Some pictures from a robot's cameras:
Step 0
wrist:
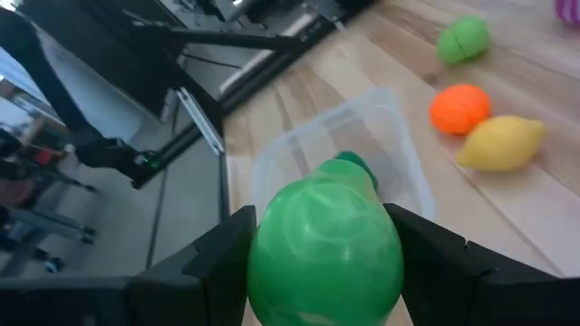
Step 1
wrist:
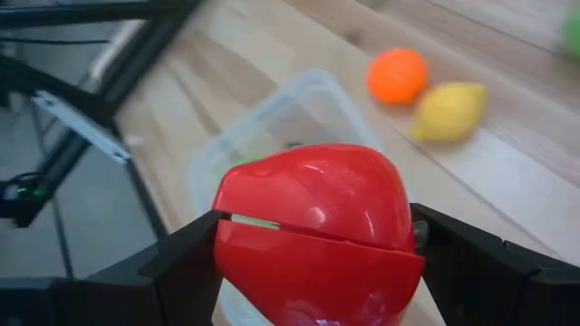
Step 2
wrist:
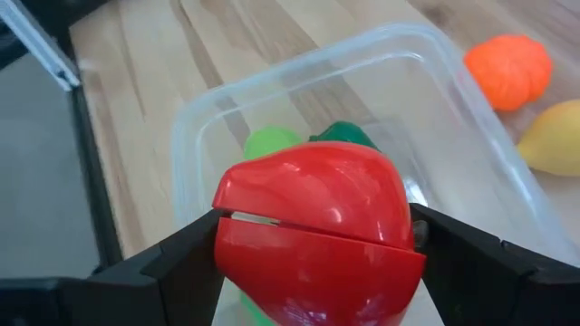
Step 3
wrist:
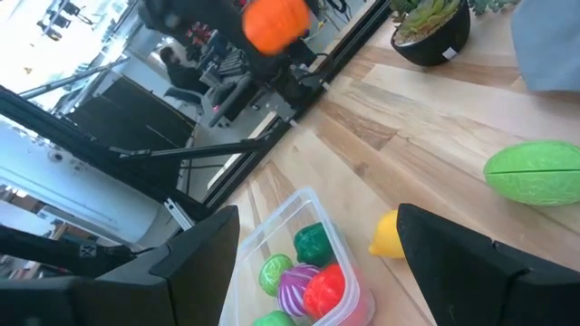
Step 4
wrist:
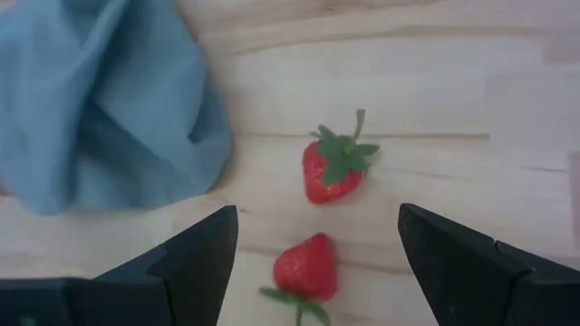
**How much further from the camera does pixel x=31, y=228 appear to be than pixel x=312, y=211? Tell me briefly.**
6.9 centimetres behind.

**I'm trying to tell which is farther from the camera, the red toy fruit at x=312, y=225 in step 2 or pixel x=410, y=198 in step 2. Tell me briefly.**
Pixel x=410, y=198 in step 2 is the farther one.

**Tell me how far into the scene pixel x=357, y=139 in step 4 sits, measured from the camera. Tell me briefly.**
Roughly 16.7 centimetres from the viewpoint.

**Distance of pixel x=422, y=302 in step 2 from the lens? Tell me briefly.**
It's roughly 17.8 centimetres from the lens.

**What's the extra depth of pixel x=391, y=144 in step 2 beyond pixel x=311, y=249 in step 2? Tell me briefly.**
By about 14.5 centimetres.

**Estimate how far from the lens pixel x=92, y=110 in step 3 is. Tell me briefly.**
Looks like 368.9 centimetres.

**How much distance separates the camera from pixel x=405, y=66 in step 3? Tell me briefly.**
Maybe 47.8 centimetres.

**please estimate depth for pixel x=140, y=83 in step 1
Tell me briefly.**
The depth is 50.9 centimetres.

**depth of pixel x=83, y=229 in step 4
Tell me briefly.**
Close to 21.9 centimetres.

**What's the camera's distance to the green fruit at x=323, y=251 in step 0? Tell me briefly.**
Somewhere near 7.2 centimetres.

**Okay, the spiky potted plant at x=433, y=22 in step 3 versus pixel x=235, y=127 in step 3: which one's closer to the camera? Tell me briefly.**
The spiky potted plant at x=433, y=22 in step 3 is nearer the lens.

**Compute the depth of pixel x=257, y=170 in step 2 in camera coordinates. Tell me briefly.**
The depth is 8.6 centimetres.

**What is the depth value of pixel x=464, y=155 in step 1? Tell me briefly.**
Maybe 24.4 centimetres.

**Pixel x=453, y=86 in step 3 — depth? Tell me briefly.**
Approximately 37.3 centimetres.

